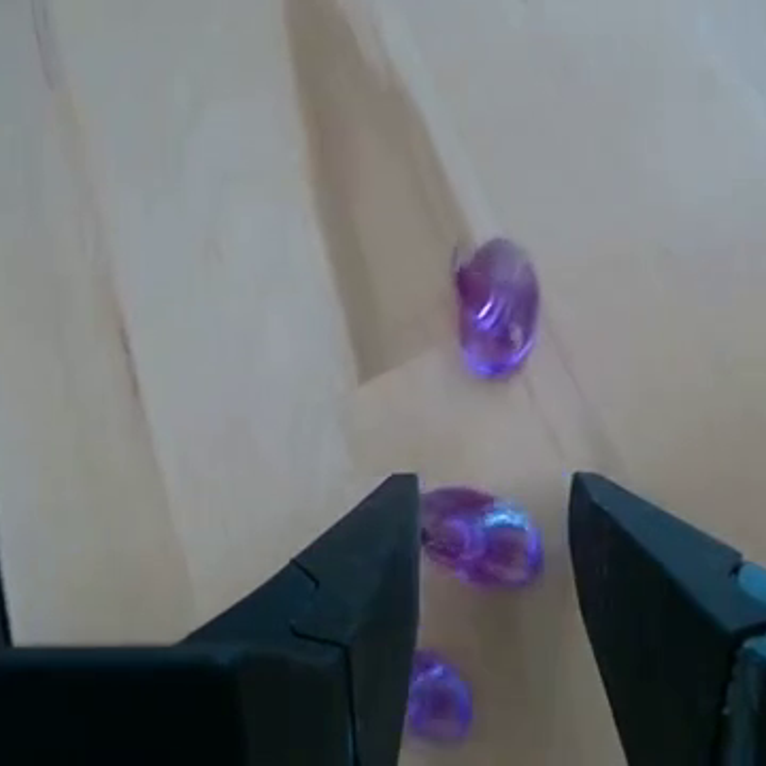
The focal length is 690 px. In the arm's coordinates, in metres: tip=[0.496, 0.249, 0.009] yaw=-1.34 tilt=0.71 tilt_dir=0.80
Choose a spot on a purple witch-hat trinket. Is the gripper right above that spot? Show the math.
Purple witch-hat trinket: pixel (481, 539)
Going straight down, the gripper lands at: (520, 504)
Error right in the image ~ -0.006 m
Error up in the image ~ -0.006 m
Image right, in the arm's axes = (cos(yaw), sin(yaw)) = (cos(-1.34), sin(-1.34)) = (0.229, -0.973)
Image up, in the arm's axes = (-sin(yaw), cos(yaw)) = (0.973, 0.229)
Move = error right * image right + error up * image up = -0.006 * (0.229, -0.973) + (-0.006) * (0.973, 0.229) = (-0.007, 0.004) m
Goal = tip + move = (0.496, 0.249) + (-0.007, 0.004) = (0.489, 0.253) m
Length of the move = sqrt((-0.007)**2 + 0.004**2) = 0.008 m
Lined up (within 0.02 m)? 0.008 < 0.02, so yes
